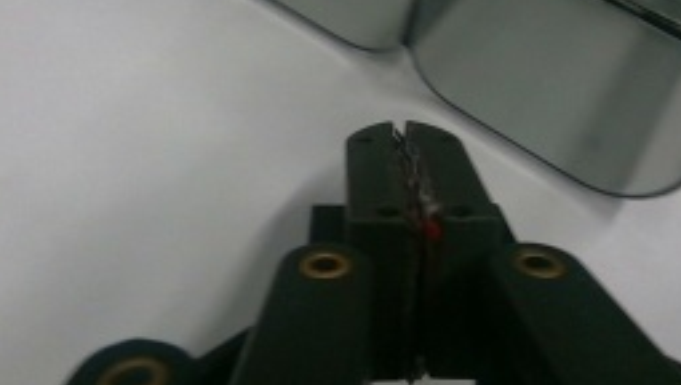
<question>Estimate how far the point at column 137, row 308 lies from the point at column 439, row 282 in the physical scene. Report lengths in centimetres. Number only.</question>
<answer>5.9</answer>
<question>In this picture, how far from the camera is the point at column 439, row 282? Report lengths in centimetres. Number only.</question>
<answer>7.7</answer>
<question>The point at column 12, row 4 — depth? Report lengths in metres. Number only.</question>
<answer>0.137</answer>
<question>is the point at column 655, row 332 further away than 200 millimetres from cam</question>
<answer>No</answer>
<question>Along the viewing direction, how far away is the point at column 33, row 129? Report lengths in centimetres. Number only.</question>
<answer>12.2</answer>
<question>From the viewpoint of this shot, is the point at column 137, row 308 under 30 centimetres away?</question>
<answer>Yes</answer>
